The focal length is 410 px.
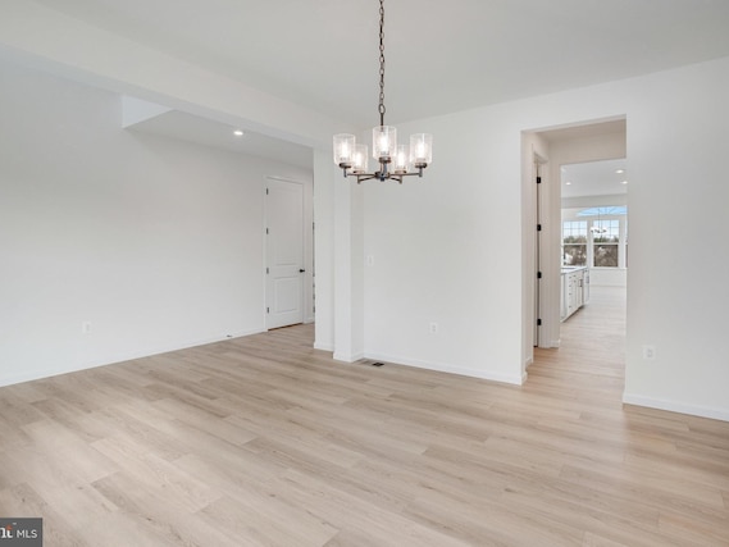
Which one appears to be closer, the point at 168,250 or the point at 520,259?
the point at 520,259

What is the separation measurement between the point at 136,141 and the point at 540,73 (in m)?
4.35

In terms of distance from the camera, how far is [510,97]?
12.2ft

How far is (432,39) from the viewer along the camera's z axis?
2.65m

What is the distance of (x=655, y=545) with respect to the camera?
1747mm

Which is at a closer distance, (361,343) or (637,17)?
(637,17)

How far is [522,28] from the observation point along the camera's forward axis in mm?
2531

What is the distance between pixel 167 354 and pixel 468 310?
3.63 meters

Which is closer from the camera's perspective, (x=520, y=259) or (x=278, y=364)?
(x=520, y=259)

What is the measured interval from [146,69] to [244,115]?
80cm

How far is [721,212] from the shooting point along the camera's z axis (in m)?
2.98

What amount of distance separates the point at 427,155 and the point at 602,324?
582cm

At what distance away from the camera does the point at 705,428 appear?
9.51ft

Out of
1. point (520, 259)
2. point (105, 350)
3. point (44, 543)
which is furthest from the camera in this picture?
point (105, 350)

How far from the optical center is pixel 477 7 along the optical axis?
230cm

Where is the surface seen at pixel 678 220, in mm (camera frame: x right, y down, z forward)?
(2382, -399, 3132)

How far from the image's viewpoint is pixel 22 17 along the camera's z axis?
87.3 inches

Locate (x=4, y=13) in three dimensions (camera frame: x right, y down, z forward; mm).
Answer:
(-1886, -1362, 2153)

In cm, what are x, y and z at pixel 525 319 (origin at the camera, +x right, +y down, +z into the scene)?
(159, 45, 405)

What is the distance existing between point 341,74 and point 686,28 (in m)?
2.26

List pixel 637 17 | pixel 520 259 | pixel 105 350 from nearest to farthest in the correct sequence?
pixel 637 17 < pixel 520 259 < pixel 105 350

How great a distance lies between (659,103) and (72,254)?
18.2ft

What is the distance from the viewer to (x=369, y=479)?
2.28 metres
